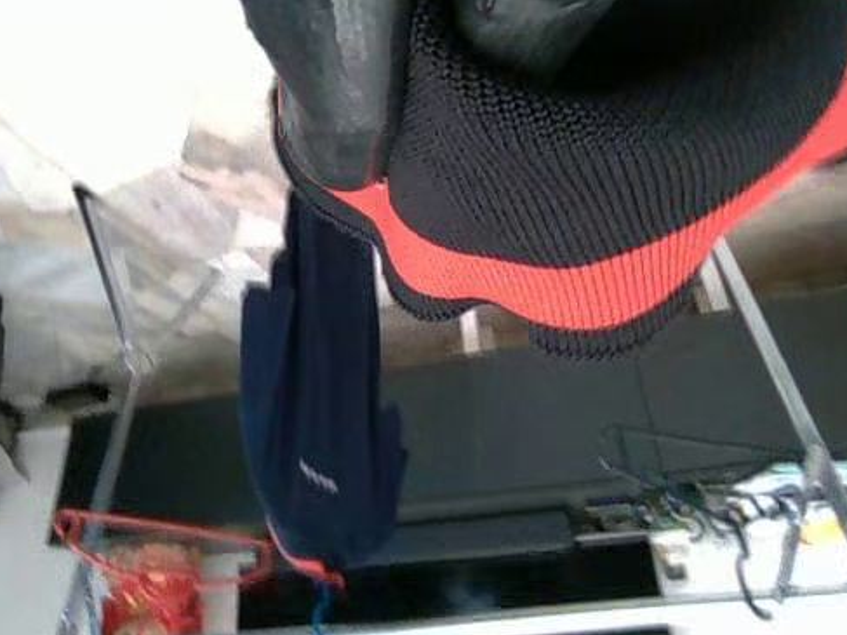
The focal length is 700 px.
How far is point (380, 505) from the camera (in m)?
1.035
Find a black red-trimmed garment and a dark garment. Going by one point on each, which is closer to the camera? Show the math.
Black red-trimmed garment: pixel (569, 206), depth ≈ 6.8 cm
Dark garment: pixel (326, 454), depth ≈ 102.5 cm
Compare the depths: 6.8 < 102.5
Answer: black red-trimmed garment
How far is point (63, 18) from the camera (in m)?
1.073
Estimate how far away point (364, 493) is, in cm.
103.0
